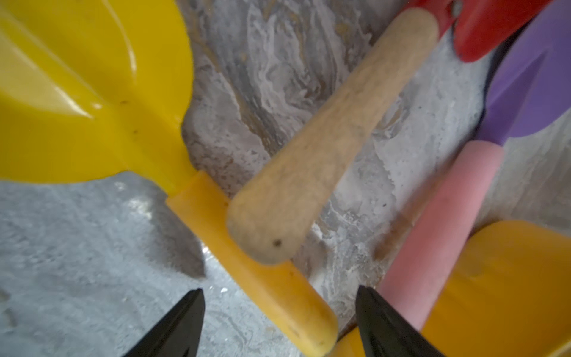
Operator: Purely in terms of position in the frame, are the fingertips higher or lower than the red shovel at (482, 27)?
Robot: lower
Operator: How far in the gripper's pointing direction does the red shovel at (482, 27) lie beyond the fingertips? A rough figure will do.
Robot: around 4 cm
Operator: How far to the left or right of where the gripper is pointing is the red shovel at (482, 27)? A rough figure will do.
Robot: 8 cm right
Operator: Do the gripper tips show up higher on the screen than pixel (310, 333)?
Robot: yes
